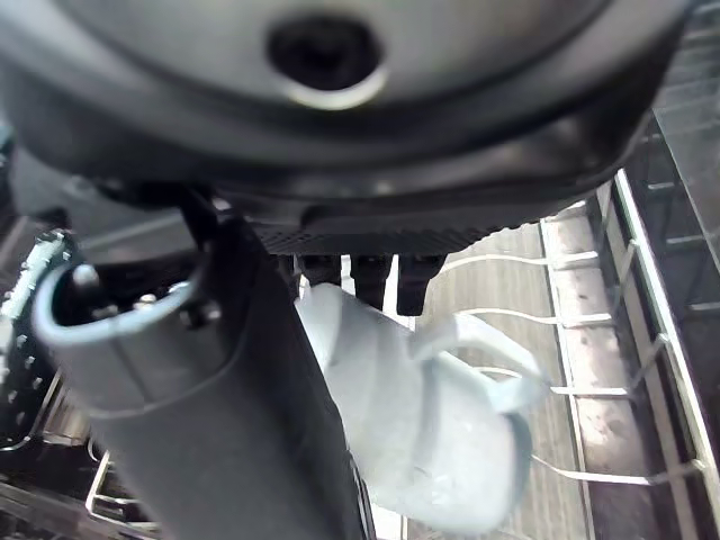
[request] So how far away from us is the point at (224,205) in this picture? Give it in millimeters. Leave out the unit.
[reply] 57
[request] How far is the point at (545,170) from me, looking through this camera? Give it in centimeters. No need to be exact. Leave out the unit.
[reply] 5
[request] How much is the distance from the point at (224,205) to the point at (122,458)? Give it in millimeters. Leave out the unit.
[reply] 43
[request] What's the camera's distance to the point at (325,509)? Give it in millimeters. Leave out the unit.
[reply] 73
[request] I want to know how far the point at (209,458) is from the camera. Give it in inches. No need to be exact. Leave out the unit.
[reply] 2
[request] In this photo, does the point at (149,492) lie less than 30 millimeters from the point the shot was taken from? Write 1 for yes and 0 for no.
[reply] 0
